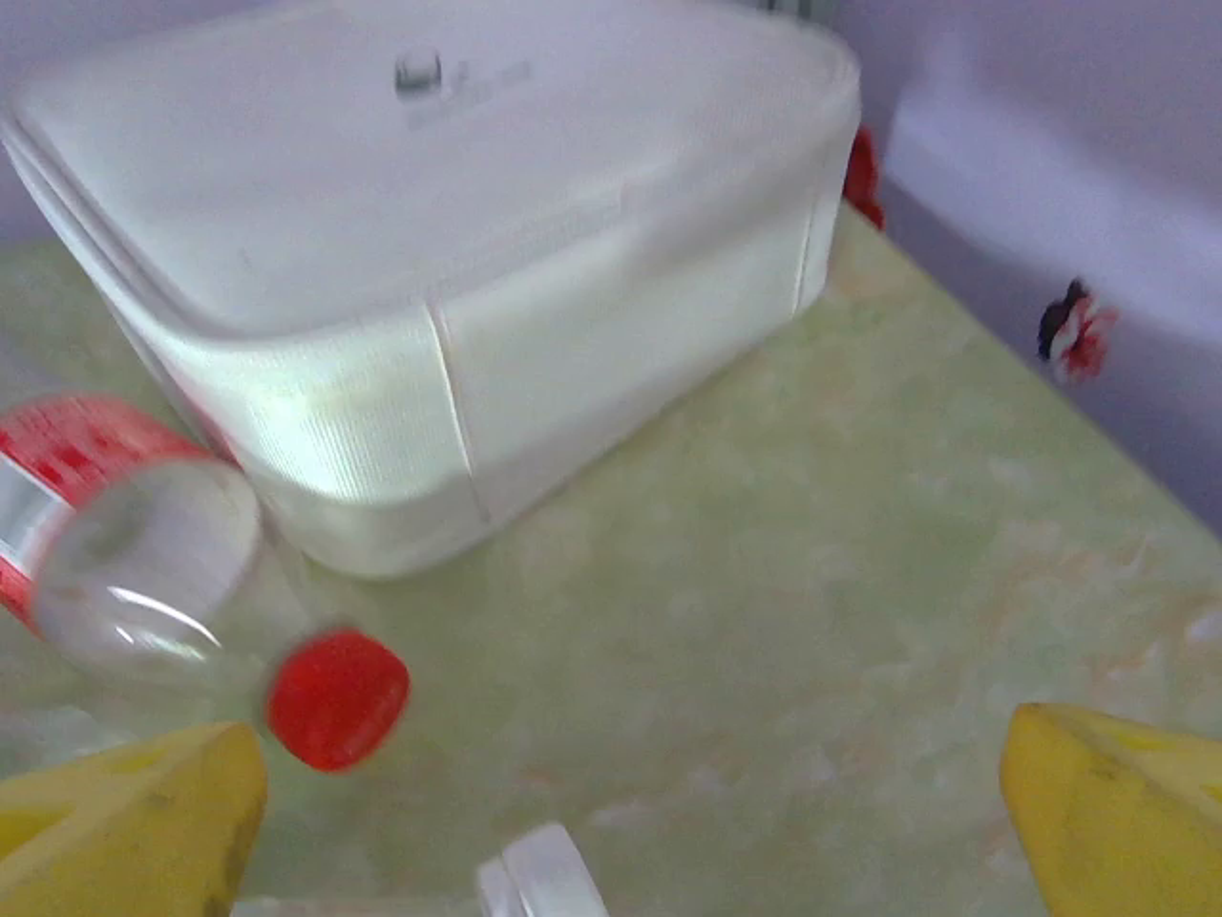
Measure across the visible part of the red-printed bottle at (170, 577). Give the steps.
True size ≈ 6.0 cm
Opposite edges: (112, 678), (234, 468)
Size in pixels = √((234 − 112)² + (678 − 468)²) = 243 px
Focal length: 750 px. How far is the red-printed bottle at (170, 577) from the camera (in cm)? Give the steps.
Distance from the camera = focal length × true size / size in pixels = 750 × 6.0 / 243 = 18.5 cm
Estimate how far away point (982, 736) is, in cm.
19.6
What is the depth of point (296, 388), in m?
0.17
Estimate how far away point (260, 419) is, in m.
0.18
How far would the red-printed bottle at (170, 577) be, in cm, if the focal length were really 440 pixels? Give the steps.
Distance from the camera = focal length × true size / size in pixels = 440 × 6.0 / 243 = 10.9 cm
